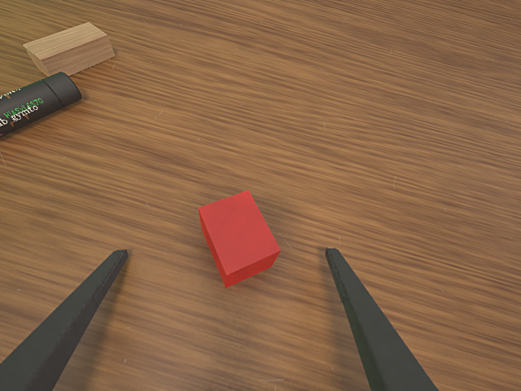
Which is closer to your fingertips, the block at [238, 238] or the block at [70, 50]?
the block at [238, 238]
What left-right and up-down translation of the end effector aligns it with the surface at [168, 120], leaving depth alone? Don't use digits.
left by two inches; up by two inches
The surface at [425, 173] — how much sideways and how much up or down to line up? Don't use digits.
right by five inches; up by zero inches
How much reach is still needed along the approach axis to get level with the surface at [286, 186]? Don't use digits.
two inches
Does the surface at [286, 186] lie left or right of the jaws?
right
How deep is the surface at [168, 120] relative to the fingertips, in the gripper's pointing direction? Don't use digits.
three inches
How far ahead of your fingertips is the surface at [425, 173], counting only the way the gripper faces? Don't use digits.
three inches
